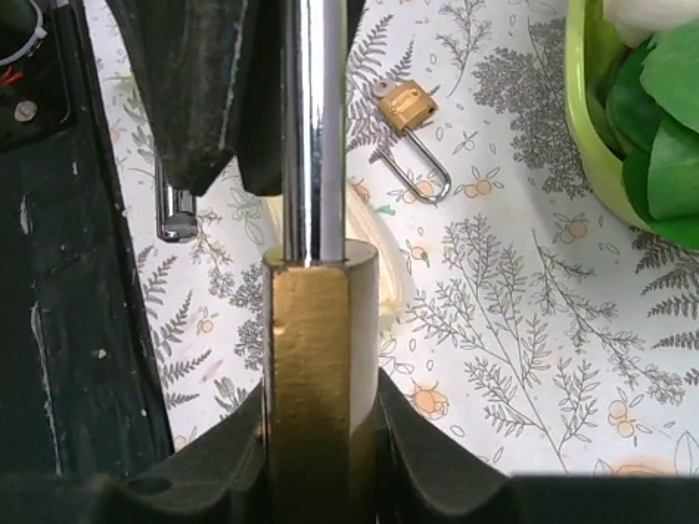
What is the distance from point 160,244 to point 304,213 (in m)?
0.33

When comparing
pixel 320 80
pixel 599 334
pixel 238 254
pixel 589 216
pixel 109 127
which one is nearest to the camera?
pixel 320 80

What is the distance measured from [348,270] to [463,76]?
0.34 meters

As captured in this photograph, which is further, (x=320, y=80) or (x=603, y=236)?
(x=603, y=236)

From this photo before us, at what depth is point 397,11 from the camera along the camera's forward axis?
42.7cm

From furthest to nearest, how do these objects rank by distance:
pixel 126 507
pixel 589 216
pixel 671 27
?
pixel 589 216
pixel 671 27
pixel 126 507

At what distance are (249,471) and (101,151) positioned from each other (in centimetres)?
40.6

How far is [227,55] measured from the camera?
7.1cm

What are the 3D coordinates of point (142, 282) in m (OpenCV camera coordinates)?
(-0.138, 0.014, 0.382)

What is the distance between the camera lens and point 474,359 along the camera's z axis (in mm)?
326

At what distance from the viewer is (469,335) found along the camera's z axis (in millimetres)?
332

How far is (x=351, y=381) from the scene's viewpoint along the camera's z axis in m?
0.09

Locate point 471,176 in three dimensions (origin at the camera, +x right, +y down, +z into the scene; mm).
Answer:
(76, -53, 368)

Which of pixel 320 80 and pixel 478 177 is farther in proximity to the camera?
pixel 478 177

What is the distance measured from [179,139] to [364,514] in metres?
0.06

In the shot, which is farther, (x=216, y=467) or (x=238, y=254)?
(x=238, y=254)

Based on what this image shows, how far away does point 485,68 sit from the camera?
39.5cm

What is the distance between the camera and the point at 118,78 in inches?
17.83

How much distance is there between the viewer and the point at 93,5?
488mm

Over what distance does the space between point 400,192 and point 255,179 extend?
28.8 cm

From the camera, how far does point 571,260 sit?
0.34 m

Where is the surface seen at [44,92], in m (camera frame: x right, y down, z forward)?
(-0.240, -0.134, 0.457)

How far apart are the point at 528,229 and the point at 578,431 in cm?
11.9
